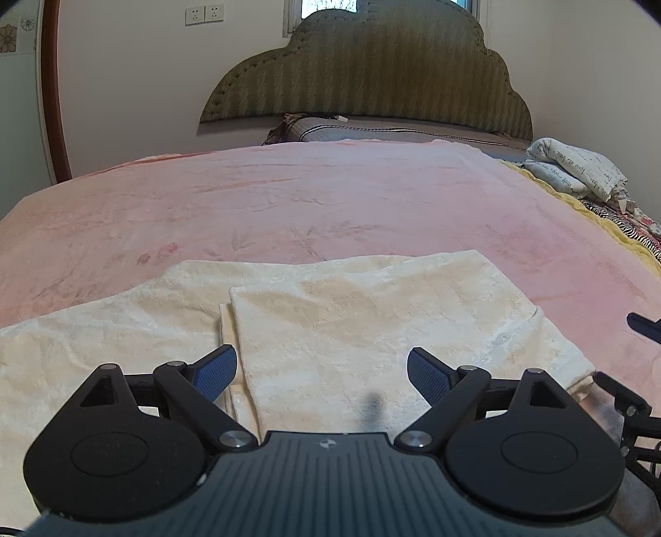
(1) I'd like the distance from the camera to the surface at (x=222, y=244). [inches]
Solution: About 12.9 inches.
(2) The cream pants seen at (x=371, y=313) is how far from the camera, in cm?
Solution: Looks like 22.3 centimetres.
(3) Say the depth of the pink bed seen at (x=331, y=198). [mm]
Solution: Roughly 432 millimetres from the viewpoint.
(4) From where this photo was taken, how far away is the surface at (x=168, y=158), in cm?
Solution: 59.3 centimetres.
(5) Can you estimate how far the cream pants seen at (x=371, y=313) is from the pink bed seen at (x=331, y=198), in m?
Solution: Around 0.252 metres.
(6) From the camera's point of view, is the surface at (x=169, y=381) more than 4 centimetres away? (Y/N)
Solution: Y.
